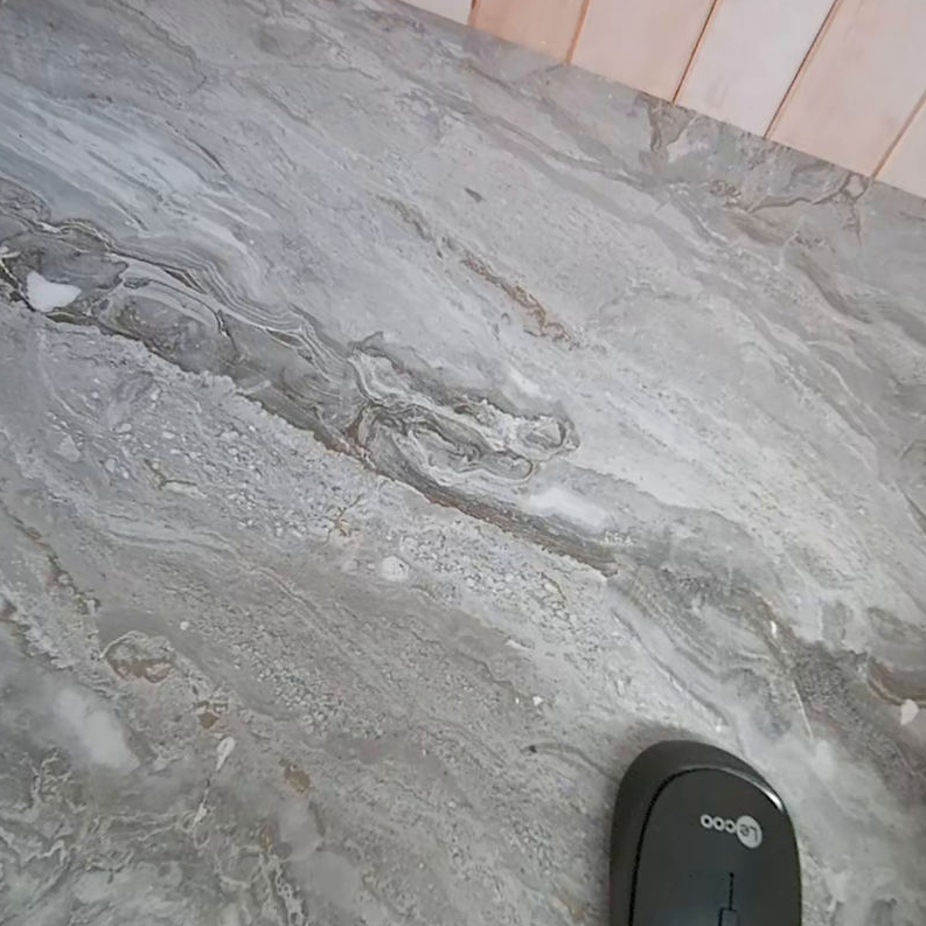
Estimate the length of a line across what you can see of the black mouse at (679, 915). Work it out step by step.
Actual span ≈ 5.8 cm
Edge pixels: (611, 915), (800, 915)
Span in pixels = 800 − 611 = 189 px
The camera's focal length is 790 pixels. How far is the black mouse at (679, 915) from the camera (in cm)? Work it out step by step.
Depth = focal length × actual span / span in pixels = 790 × 5.8 / 189 = 24.2 cm
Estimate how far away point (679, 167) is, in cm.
46.2
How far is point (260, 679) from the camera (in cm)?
26.2
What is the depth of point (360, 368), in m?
0.335
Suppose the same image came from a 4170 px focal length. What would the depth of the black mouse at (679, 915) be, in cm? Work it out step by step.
Depth = focal length × actual span / span in pixels = 4170 × 5.8 / 189 = 128.0 cm
